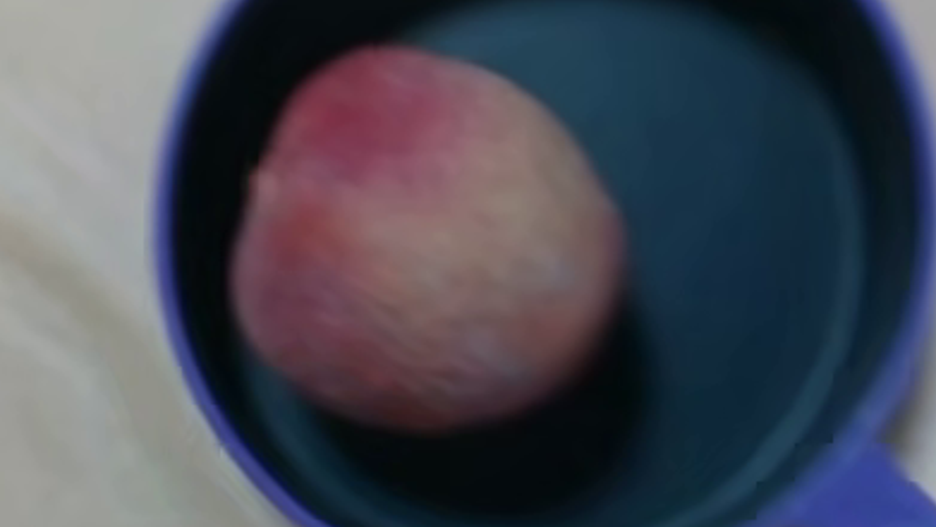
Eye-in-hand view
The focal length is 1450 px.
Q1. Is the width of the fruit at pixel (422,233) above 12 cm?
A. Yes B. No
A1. B.

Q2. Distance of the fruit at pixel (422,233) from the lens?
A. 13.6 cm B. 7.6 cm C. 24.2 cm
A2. C.

